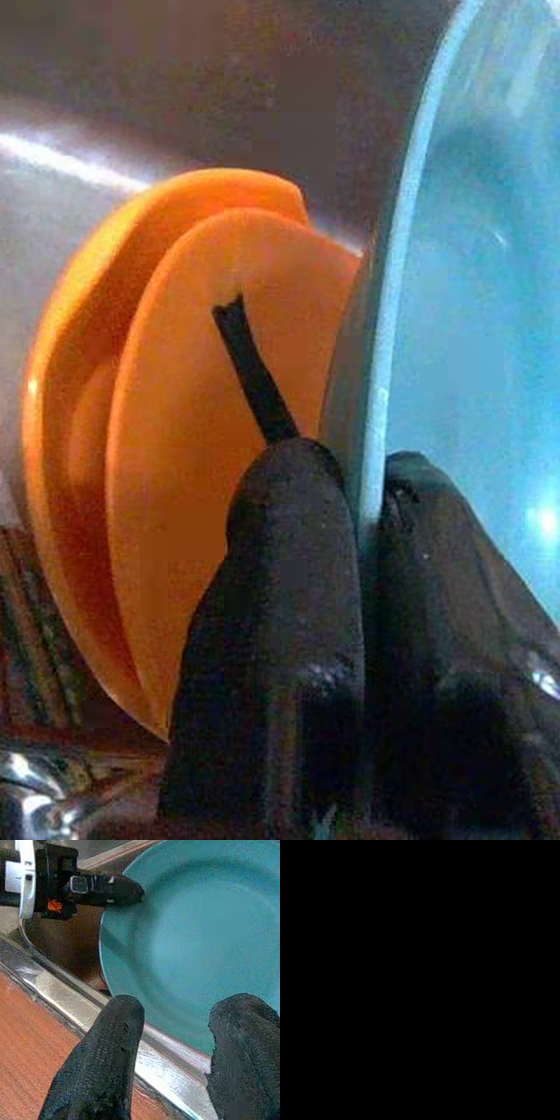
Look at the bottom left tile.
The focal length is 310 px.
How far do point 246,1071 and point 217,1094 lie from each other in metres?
0.027

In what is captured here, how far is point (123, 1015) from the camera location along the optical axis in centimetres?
8.9

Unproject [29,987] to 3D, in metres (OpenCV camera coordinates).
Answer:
(-0.082, 0.006, 0.232)

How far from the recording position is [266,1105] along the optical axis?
0.198 feet

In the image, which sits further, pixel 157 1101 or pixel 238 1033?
pixel 157 1101

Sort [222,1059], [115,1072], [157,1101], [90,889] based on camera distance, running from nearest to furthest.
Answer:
[115,1072], [222,1059], [157,1101], [90,889]

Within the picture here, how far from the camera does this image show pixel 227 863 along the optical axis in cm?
30.6

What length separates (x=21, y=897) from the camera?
0.252 meters

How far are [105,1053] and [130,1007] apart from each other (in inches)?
1.07

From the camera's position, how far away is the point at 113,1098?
62 millimetres

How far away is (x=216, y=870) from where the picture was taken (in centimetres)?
30.9

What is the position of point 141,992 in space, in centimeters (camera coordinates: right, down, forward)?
(0.2, 1.1, 27.6)

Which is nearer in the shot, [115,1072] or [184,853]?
[115,1072]

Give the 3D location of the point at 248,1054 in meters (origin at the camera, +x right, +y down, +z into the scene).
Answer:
(0.026, 0.018, 0.072)

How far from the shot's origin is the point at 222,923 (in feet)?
1.000

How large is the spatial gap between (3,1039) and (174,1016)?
0.450 feet

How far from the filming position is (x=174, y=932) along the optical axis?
0.984ft

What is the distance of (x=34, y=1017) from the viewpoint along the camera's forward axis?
0.701 ft

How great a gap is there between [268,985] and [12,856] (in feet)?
0.828

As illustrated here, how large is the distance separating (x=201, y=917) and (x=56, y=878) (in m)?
0.141

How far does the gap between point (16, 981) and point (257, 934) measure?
22.6 centimetres

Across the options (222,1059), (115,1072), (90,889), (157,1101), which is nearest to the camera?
(115,1072)

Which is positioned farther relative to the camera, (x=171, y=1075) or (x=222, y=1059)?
(x=171, y=1075)
